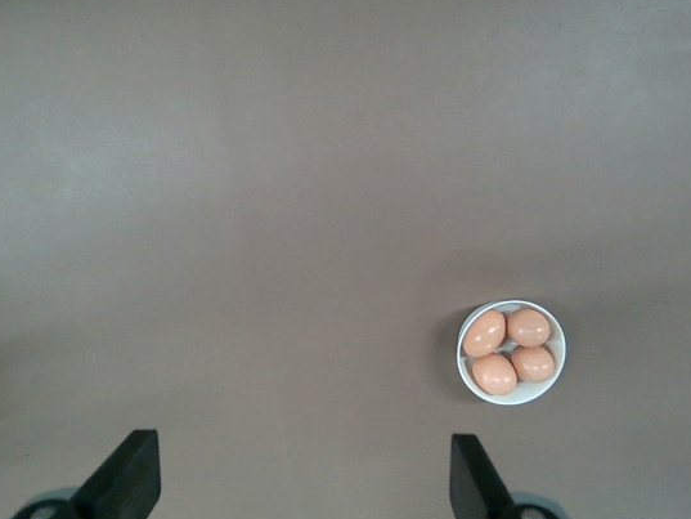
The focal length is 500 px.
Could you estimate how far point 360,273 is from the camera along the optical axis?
0.57 meters

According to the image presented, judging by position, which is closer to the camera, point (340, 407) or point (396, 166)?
point (396, 166)

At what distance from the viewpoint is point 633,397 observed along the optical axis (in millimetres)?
599

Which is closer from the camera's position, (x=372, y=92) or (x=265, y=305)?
(x=372, y=92)

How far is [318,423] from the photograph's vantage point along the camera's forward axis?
0.60 meters

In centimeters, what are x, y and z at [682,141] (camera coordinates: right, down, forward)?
(37.5, -13.2, 55.3)

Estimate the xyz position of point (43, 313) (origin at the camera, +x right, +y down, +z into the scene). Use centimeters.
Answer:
(-35.4, 6.3, 57.6)

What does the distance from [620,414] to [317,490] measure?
38.3cm

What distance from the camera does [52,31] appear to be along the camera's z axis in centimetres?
52.7

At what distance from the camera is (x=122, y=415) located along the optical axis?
59.7 centimetres

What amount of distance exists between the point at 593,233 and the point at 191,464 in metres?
0.55

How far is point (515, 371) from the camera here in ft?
1.83

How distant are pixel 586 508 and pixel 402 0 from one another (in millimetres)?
642

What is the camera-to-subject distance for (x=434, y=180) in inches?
21.92

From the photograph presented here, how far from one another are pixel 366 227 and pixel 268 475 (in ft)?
1.08

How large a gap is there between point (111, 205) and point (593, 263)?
554mm

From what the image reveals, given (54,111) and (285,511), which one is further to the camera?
(285,511)

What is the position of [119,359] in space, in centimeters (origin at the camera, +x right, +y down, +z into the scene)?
(-26.9, 11.9, 58.6)

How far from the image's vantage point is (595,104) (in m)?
0.55

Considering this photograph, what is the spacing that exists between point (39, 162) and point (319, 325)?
36.4cm

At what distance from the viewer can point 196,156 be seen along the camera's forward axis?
550mm
